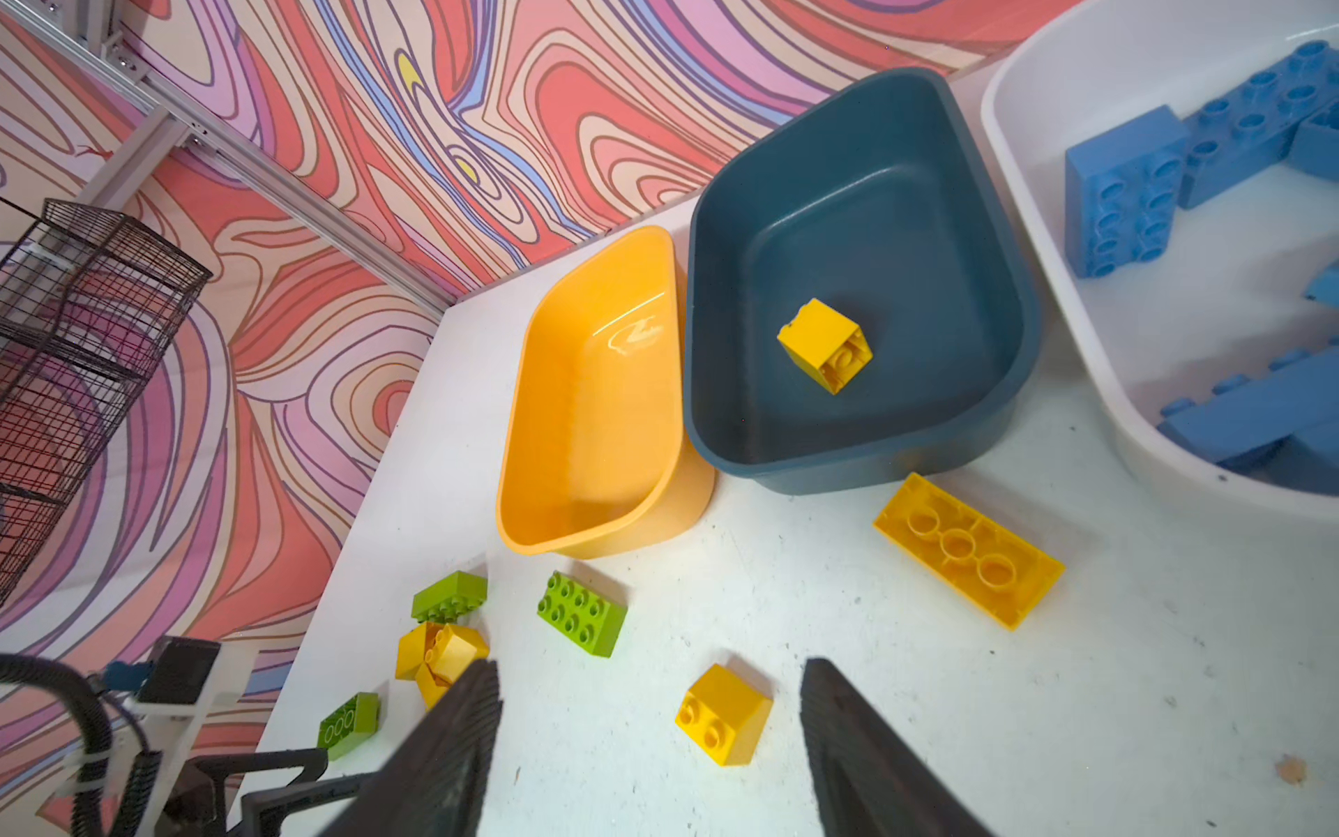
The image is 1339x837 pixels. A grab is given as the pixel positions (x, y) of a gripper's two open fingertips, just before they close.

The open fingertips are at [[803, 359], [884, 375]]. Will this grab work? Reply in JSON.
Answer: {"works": false, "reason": "finger_hits_object"}

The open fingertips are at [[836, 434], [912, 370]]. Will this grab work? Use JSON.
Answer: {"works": false, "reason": "misses"}

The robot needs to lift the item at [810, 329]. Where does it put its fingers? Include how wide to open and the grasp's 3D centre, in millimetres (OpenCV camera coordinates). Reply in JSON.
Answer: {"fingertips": [[796, 389], [861, 322]], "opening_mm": 55, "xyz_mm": [118, -36, 295]}

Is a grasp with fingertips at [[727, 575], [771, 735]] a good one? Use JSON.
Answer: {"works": false, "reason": "slips"}

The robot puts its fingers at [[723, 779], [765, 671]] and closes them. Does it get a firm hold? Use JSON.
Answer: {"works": true}

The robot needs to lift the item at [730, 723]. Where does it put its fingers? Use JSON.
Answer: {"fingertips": [[718, 629], [767, 807]]}

